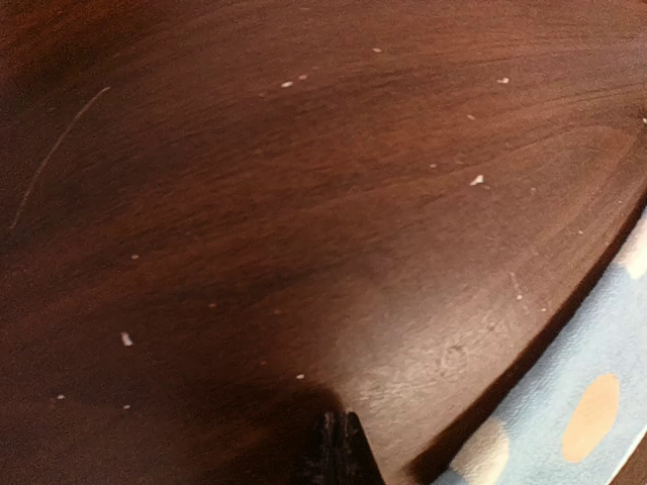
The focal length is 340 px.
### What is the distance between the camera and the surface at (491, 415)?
4.2 inches

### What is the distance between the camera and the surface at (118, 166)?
3.3 inches

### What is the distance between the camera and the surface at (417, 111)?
4.0 inches

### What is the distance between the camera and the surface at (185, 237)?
3.4 inches

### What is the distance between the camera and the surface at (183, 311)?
3.4 inches

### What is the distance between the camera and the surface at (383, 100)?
3.9 inches

